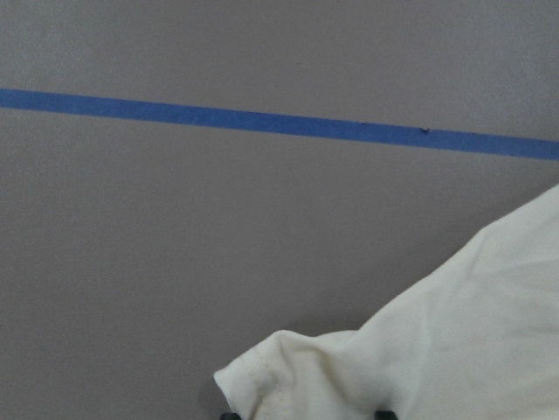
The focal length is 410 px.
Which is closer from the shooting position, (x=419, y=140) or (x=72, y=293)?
(x=72, y=293)

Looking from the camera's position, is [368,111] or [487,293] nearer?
[487,293]

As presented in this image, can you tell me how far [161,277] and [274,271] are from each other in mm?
47

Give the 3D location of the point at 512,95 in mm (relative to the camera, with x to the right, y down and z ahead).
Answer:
(113, -56, 196)

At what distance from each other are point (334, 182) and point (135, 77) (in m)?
0.11

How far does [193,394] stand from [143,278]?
4.9 centimetres

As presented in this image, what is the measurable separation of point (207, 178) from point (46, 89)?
0.09 meters

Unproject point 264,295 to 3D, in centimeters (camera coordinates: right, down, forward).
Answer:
(-0.6, 3.4, 16.6)

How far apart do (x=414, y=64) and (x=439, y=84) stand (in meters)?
0.02

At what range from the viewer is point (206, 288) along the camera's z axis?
0.545 feet

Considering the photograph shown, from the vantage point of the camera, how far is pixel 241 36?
0.20 meters

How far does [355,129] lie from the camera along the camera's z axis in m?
0.19

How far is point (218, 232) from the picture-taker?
0.568 feet

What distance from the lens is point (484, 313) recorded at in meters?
0.16

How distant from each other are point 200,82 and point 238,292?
0.10 meters

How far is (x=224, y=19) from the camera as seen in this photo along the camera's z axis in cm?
20.5

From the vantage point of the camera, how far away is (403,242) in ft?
0.57

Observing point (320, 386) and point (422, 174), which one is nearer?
point (320, 386)

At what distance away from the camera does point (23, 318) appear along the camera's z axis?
0.16 m

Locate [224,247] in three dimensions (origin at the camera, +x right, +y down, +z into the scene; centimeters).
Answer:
(-2.4, 1.5, 17.1)

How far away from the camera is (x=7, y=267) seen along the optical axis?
167mm
